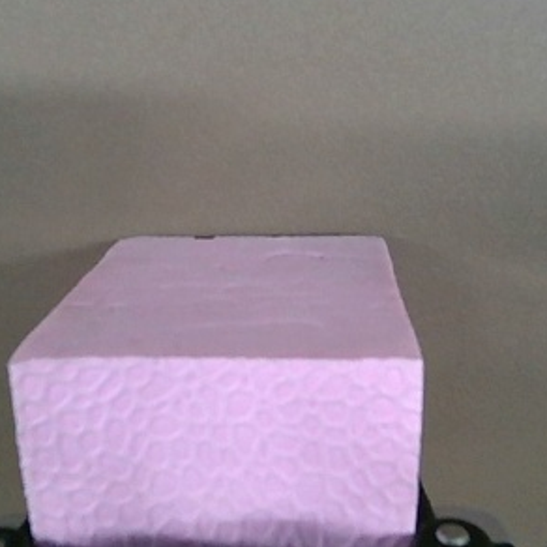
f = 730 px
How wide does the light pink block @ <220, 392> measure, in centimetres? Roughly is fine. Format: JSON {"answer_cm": 6}
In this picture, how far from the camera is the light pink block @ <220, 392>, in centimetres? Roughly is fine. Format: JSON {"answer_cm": 10}
